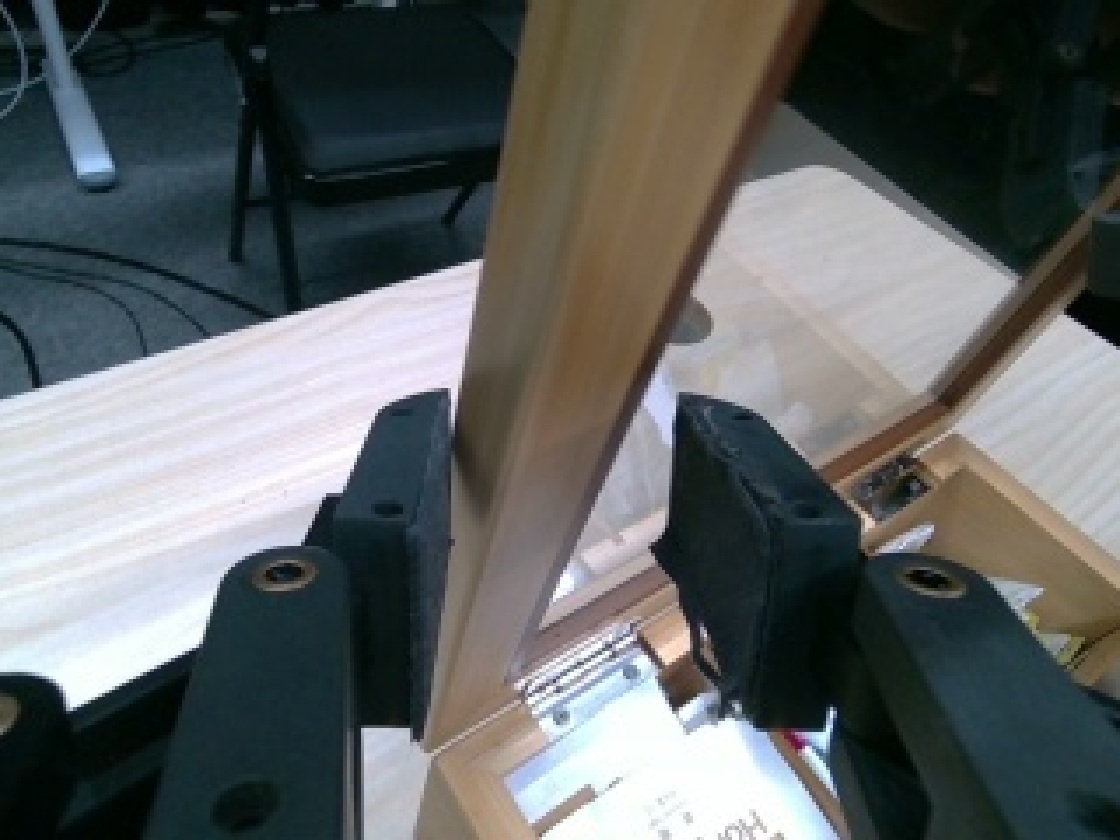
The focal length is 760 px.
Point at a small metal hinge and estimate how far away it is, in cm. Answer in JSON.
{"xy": [589, 677], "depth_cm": 20.1}
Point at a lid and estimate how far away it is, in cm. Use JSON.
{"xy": [645, 127], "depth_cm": 6.4}
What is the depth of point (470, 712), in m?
0.179
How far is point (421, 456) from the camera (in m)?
0.087
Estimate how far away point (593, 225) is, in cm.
7.0
